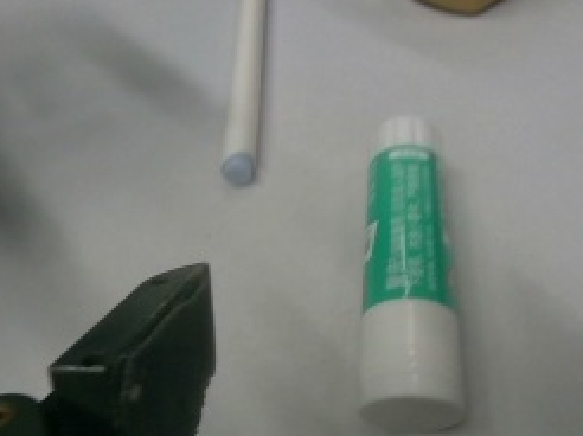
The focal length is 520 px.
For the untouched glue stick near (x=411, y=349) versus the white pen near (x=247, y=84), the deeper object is the white pen.
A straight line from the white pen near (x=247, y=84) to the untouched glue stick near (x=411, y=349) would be 0.144 metres long.
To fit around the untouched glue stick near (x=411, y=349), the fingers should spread 0.022 metres.
